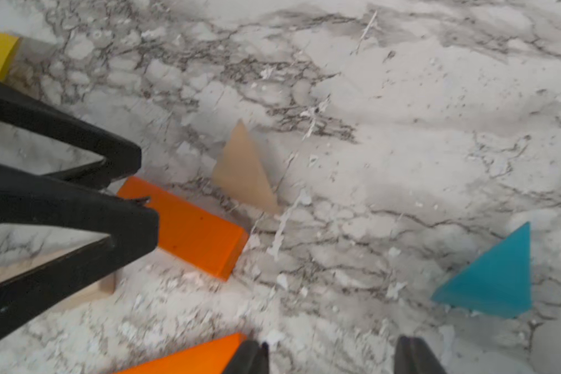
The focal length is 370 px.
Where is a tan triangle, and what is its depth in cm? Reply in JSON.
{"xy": [239, 175], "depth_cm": 21.4}
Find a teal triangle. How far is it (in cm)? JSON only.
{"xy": [506, 289], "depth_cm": 16.9}
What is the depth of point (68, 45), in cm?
32.1
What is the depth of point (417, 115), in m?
0.250
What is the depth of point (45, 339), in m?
0.210
